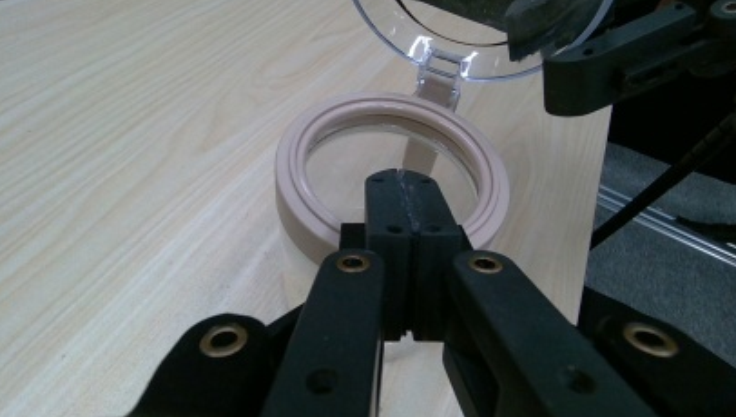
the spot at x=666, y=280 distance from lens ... 101.4 centimeters
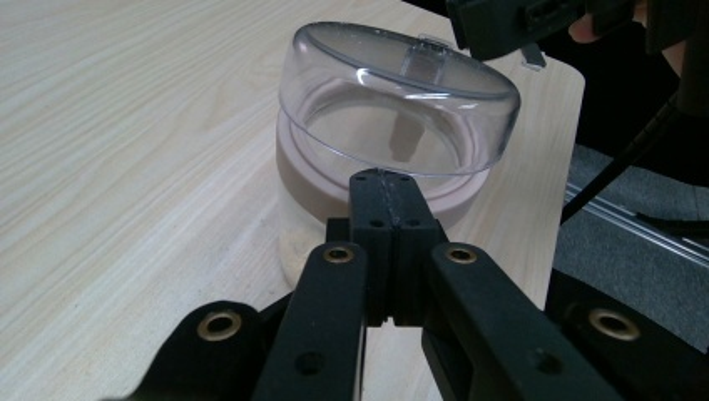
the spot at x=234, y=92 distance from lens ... 28.1 centimeters
